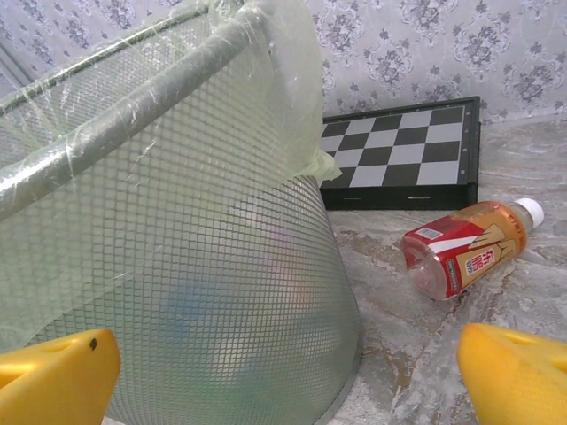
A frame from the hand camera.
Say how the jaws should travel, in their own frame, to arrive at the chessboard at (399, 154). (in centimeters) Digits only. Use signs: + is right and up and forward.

[+14.5, -4.7, +35.7]

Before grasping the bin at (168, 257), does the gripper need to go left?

yep

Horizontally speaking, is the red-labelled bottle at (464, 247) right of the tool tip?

yep

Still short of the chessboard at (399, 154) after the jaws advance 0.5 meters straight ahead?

nope

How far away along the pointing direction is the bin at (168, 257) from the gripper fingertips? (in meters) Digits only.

0.041

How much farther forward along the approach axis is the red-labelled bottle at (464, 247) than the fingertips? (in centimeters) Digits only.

17.4

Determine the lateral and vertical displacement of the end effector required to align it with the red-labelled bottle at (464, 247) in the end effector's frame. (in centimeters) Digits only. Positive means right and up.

[+14.7, -7.4]

